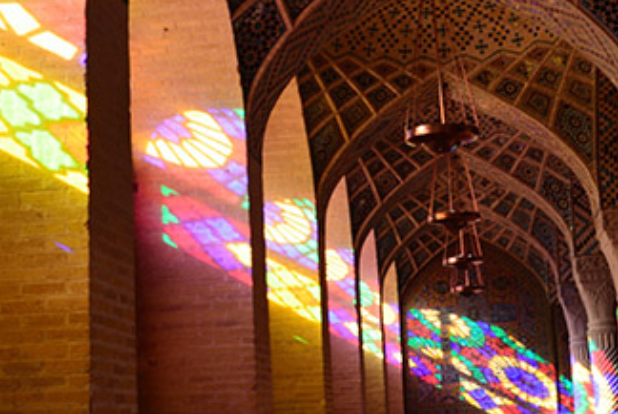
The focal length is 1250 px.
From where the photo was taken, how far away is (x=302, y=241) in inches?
495

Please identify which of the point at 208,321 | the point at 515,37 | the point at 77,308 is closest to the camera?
the point at 77,308

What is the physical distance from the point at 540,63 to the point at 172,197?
177 inches

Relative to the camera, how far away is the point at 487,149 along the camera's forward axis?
16022 millimetres

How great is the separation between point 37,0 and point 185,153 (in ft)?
14.4

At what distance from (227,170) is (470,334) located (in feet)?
54.3

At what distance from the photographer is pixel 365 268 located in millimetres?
19774

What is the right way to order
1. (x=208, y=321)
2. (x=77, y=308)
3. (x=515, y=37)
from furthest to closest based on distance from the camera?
1. (x=515, y=37)
2. (x=208, y=321)
3. (x=77, y=308)

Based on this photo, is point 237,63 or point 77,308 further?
point 237,63

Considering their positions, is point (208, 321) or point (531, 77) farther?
point (531, 77)

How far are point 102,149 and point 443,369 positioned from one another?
20640 millimetres

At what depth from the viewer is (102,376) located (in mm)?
5454

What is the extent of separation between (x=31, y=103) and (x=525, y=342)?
21.2 m

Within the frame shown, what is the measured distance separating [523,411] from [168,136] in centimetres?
1704

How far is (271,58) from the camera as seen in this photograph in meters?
10.0

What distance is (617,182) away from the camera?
1259 cm

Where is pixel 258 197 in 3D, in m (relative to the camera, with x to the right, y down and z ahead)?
(-0.42, -0.08, 10.34)

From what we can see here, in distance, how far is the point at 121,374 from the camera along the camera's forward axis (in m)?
5.77

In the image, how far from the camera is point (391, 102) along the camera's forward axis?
13.3 meters

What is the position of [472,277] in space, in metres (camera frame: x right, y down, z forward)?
(2.25, 0.97, 17.77)

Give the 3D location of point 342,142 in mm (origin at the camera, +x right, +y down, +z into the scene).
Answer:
(346, -690, 13260)

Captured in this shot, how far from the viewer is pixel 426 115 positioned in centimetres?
1439

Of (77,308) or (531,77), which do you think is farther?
(531,77)
